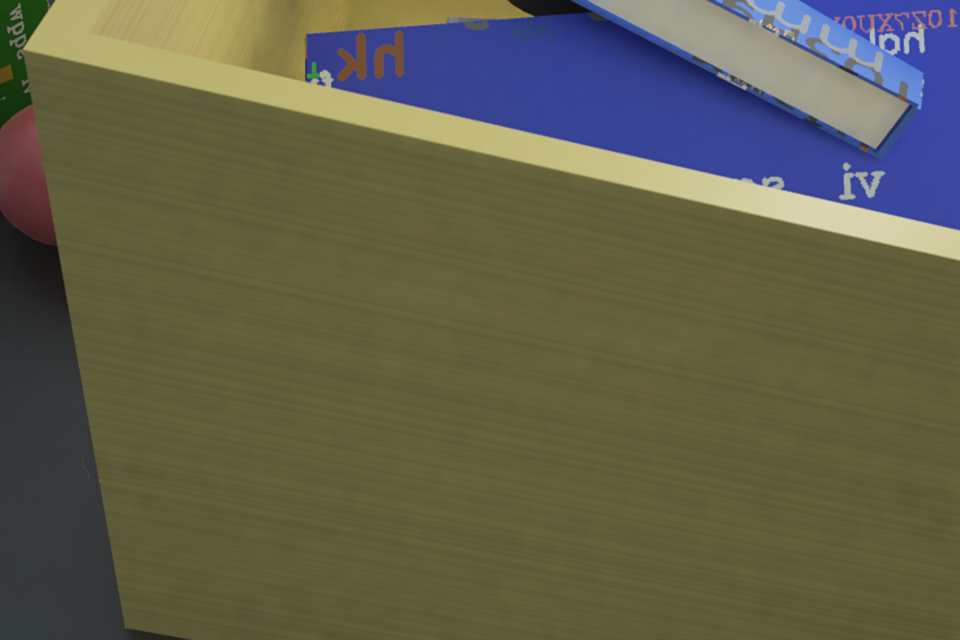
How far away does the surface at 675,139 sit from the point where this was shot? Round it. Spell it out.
eleven inches
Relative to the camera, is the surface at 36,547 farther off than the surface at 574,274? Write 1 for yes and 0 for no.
1
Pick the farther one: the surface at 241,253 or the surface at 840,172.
the surface at 840,172
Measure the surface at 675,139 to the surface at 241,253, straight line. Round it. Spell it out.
five inches
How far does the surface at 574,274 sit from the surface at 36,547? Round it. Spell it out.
nine inches
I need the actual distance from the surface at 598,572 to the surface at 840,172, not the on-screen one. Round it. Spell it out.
five inches
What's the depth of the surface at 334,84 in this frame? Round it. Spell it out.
eleven inches
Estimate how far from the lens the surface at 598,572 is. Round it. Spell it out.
ten inches
